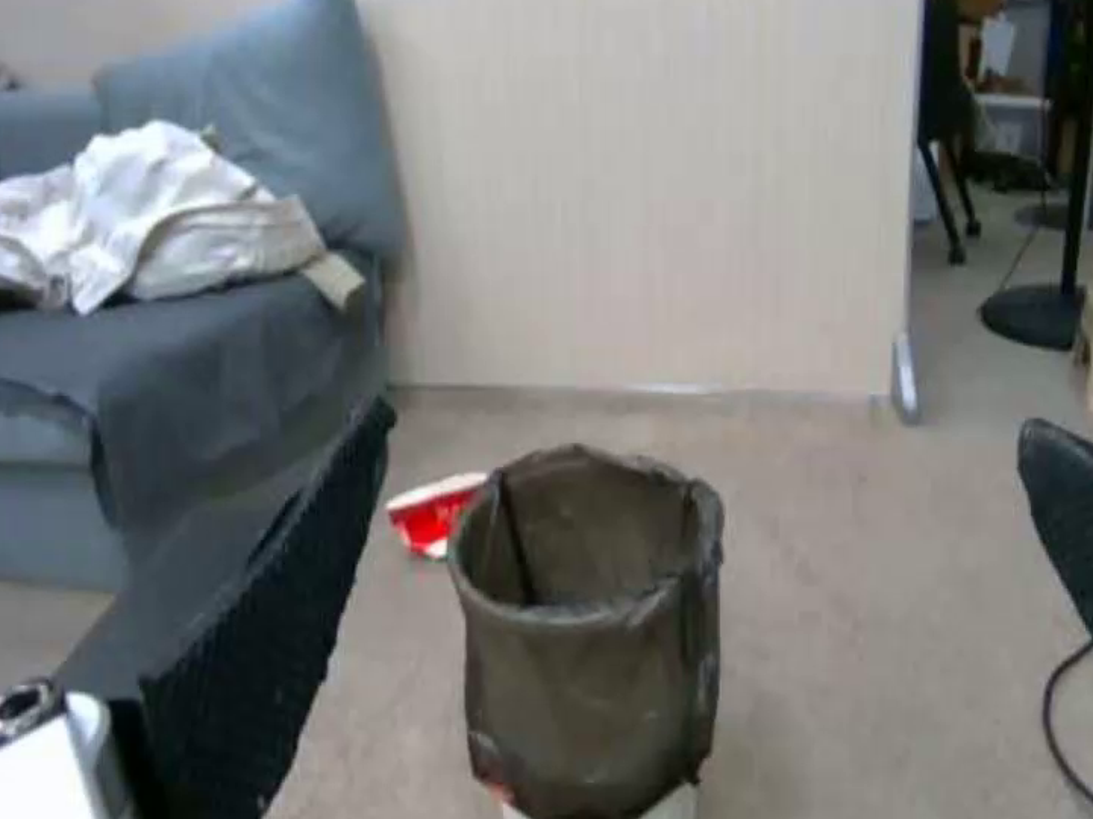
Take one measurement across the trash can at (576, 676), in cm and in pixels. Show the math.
Actual size ~ 21.9 cm
Edge pixels: (466, 674), (717, 680)
Size in the image = sqrt((717 - 466)**2 + (680 - 674)**2) = 251 px
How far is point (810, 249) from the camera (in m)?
1.58
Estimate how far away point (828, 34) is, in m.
1.47
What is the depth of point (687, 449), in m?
1.47
